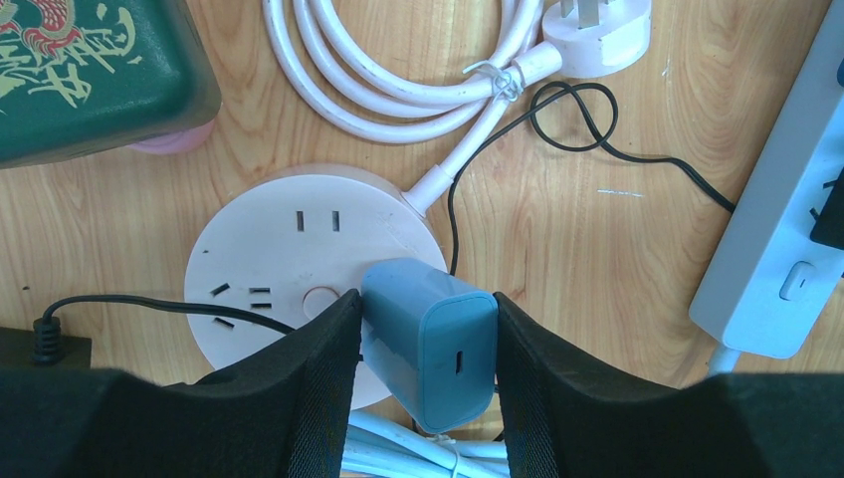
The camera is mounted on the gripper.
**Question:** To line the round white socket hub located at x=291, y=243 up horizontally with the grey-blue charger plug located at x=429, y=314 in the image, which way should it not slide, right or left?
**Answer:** left

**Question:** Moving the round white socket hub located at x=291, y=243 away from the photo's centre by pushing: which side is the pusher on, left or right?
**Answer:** right

